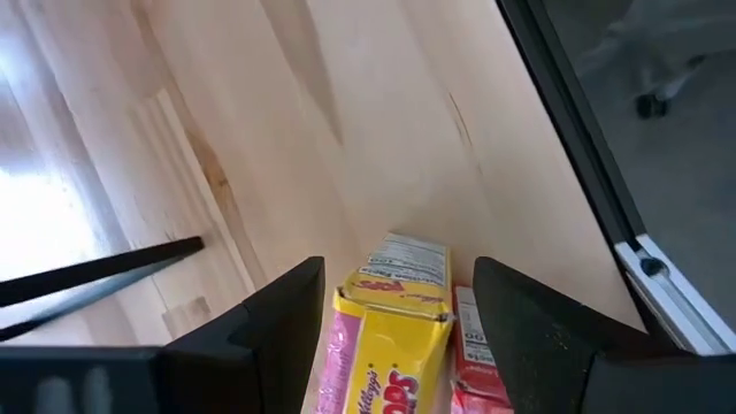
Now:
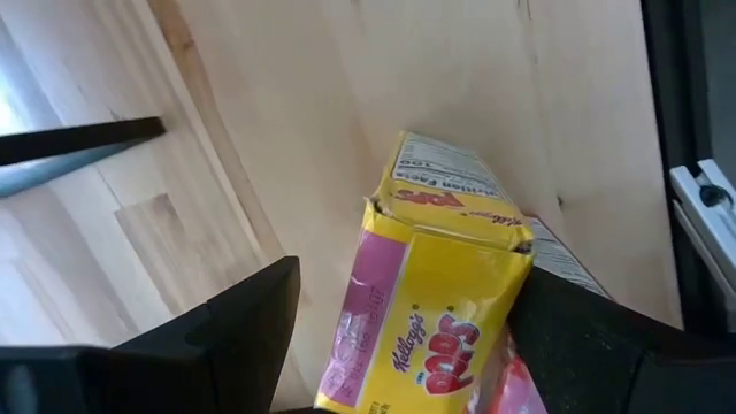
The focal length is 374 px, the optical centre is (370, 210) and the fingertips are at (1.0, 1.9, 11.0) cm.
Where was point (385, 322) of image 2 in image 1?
[351, 378]
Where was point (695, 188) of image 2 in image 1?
[636, 260]
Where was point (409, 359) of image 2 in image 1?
[371, 408]
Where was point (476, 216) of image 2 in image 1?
[411, 297]
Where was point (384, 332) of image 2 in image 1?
[351, 387]
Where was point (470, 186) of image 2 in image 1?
[416, 276]
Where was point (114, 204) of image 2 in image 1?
[162, 307]
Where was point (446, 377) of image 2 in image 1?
out of view
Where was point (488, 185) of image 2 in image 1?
[433, 274]
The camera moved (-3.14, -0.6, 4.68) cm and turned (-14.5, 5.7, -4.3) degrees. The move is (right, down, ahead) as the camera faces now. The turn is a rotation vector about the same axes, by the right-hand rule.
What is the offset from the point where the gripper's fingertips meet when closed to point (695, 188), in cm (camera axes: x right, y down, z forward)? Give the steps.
In image 1: (636, 260)
Lens distortion: small
Without the rotation = (636, 260) rotated by (14.5, -5.7, 4.3) degrees = (581, 182)
Parallax in x = 581 - 695 = -114 px
Pixels from centre = 581 - 370 = 211 px
Depth = (focal length * move right - pixels from centre * move ahead) / parallax = (374 * (-3.14) - 211 * 4.68) / (-114) = (-1174.36 - 987.48) / (-114) = -2161.84 / (-114) = 19.0 cm
Right of the camera ~ 16.8 cm
Down from the camera ~ -1.1 cm
From the fingertips = (right, down, depth) - fingertips = (16.8, -1.1, 19.0) - (1.0, 1.9, 11.0) = (15.8, -3.0, 8.0) cm
Would closing now pinch that exact spot? no
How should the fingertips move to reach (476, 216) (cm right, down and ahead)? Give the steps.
In image 1: (411, 297)
Lens distortion: small
Without the rotation = (411, 297) rotated by (14.5, -5.7, 4.3) degrees = (370, 202)
Parallax in x = 370 - 476 = -106 px
Pixels from centre = 370 - 370 = 0 px
Depth = (focal length * move right - pixels from centre * move ahead) / parallax = (374 * (-3.14) - 0 * 4.68) / (-106) = (-1174.36 - 0) / (-106) = -1174.36 / (-106) = 11.1 cm
Right of the camera = (x - centre x) * depth / focal length = (476 - 370) * 11.1 / 374 = 3.1 cm
Down from the camera = (y - centre y) * depth / focal length = (216 - 210) * 11.1 / 374 = 0.2 cm
From the fingertips = (right, down, depth) - fingertips = (3.1, 0.2, 11.1) - (1.0, 1.9, 11.0) = (2.1, -1.7, 0.1) cm
Would closing now pinch that exact spot? maybe
